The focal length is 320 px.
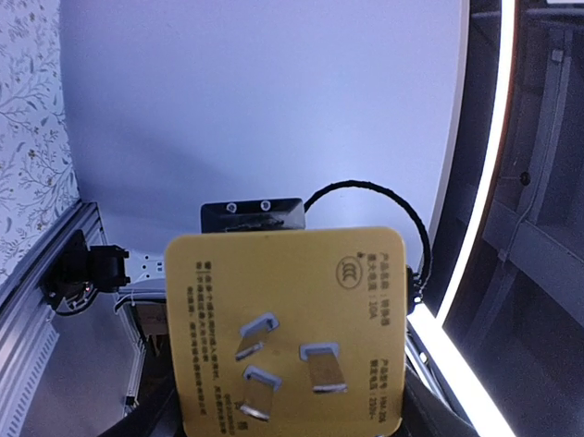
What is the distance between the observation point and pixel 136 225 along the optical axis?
2.381 feet

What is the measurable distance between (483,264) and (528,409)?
1336 mm

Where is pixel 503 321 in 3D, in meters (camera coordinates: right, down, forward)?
(1.767, 0.861, 2.137)

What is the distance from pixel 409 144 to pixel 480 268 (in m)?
2.221

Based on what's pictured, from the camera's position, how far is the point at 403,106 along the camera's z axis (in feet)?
2.228

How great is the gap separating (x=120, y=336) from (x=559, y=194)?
2568 mm

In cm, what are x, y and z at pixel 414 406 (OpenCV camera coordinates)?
(3.0, 4.7, 6.5)

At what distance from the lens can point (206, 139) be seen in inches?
25.83

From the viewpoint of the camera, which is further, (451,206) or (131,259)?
(451,206)

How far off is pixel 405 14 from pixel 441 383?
801 millimetres

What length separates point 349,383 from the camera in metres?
0.071

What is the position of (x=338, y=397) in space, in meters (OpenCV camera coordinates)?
(0.012, 0.045, 0.070)

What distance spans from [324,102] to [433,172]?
35.5 centimetres

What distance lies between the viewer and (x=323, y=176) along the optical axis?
2.394 ft

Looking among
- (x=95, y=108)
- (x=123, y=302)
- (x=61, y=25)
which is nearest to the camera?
(x=61, y=25)

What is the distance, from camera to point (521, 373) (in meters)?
1.868

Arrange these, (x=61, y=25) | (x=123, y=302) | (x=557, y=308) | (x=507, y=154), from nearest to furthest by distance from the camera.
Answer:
1. (x=61, y=25)
2. (x=123, y=302)
3. (x=557, y=308)
4. (x=507, y=154)

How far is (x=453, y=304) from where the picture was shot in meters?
2.353

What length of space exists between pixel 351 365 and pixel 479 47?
291.6cm

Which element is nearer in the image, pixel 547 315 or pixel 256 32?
pixel 256 32

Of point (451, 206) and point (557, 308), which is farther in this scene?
point (451, 206)

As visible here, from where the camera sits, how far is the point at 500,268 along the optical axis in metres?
2.197

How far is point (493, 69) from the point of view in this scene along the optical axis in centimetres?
197.8
